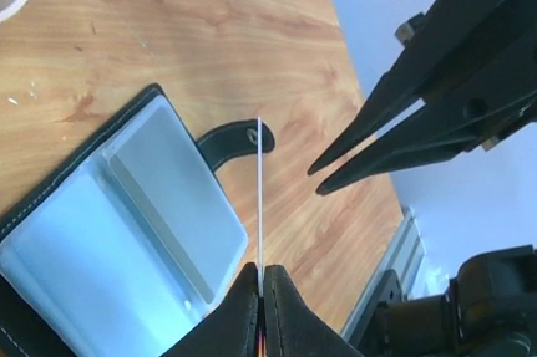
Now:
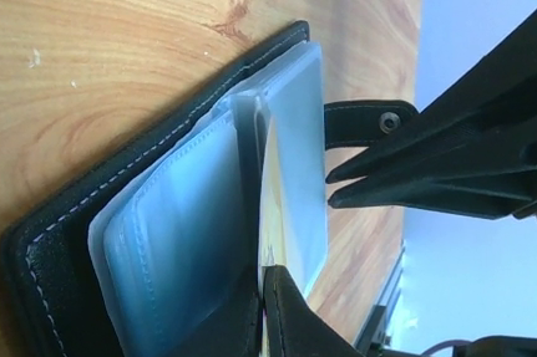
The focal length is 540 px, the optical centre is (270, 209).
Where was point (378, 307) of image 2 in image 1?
[386, 272]
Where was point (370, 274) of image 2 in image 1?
[357, 245]
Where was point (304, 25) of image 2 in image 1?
[155, 86]
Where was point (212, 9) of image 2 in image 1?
[59, 110]
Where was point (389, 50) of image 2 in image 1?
[295, 59]
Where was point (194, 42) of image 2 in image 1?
[51, 135]
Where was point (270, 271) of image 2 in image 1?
on the gripper
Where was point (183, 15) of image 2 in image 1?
[34, 123]
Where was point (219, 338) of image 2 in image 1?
on the gripper
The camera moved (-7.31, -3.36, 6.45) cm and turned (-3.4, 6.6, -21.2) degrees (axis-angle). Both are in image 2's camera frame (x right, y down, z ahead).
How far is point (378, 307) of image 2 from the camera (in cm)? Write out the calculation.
In image 1: (386, 272)
Lens distortion: small
With the camera's turn undone = (386, 272) rotated by (3.4, -6.6, 21.2) degrees = (299, 265)
Disparity in x = 299 - 378 = -79 px
Pixels from centre = 299 - 270 = 29 px
Depth = (focal length * move right - pixels from centre * move ahead) / disparity = (540 * (-7.31) - 29 * 6.45) / (-79) = (-3947.4 - 187.05) / (-79) = -4134.45 / (-79) = 52.3 cm
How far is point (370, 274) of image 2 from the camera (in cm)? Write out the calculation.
In image 1: (357, 245)
Lens distortion: small
With the camera's turn undone = (357, 245) rotated by (3.4, -6.6, 21.2) degrees = (283, 231)
Disparity in x = 283 - 370 = -87 px
Pixels from centre = 283 - 270 = 13 px
Depth = (focal length * move right - pixels from centre * move ahead) / disparity = (540 * (-7.31) - 13 * 6.45) / (-87) = (-3947.4 - 83.85) / (-87) = -4031.25 / (-87) = 46.3 cm
